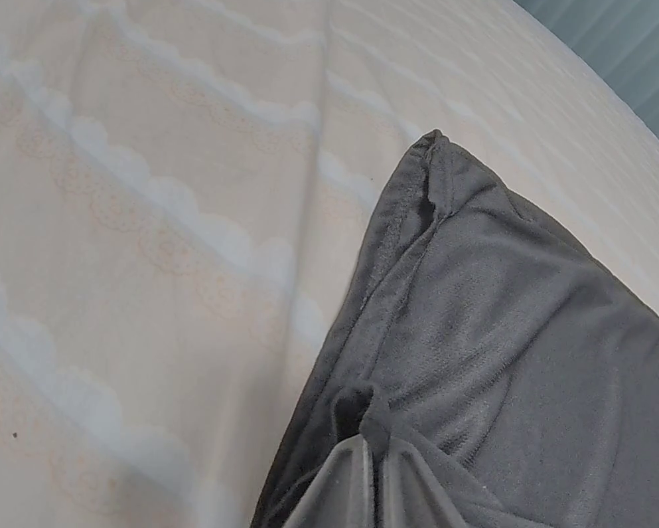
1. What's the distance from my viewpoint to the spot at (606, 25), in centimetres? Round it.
I'd say 88 cm.
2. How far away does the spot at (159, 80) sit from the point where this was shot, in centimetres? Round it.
That's 17 cm.
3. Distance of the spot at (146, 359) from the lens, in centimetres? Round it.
11 cm from the camera.
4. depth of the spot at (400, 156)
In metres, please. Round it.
0.20 m from the camera.
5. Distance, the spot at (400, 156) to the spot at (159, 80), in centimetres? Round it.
Estimated: 15 cm.
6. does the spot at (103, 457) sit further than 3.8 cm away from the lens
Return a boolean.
True
